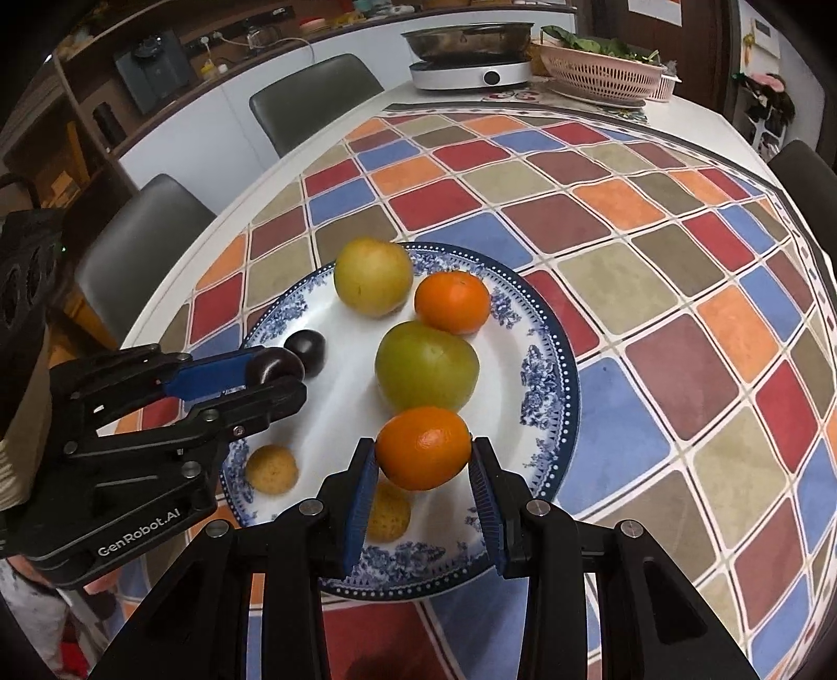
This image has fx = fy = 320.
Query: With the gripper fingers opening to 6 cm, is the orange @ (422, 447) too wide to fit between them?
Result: No
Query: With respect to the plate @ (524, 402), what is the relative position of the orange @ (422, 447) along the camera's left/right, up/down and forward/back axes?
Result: 4.9 cm to the left, then 0.9 cm down, then 4.6 cm back
